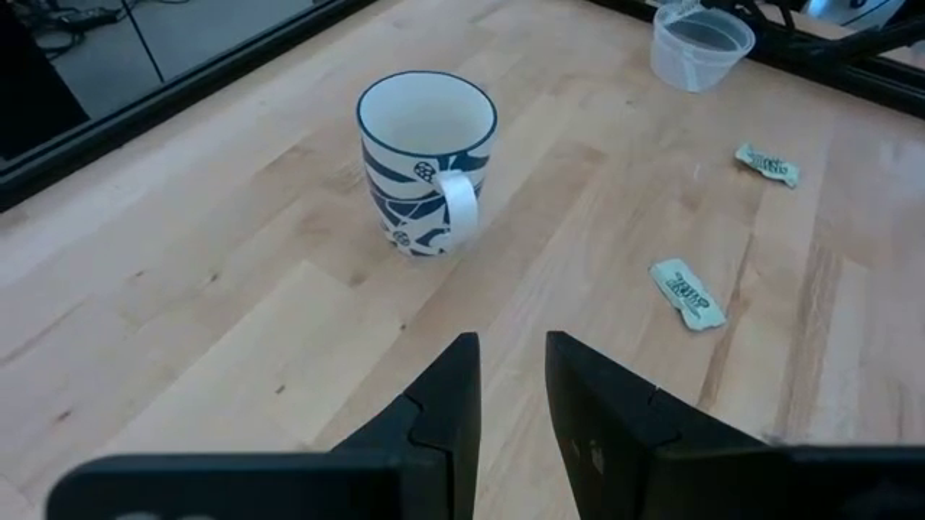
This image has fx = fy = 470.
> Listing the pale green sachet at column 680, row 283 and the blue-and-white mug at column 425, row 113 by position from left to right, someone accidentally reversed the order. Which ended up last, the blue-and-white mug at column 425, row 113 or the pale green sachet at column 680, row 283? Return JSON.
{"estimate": "the blue-and-white mug"}
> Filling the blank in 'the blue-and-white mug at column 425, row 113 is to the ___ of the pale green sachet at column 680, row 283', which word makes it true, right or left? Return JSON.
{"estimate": "left"}
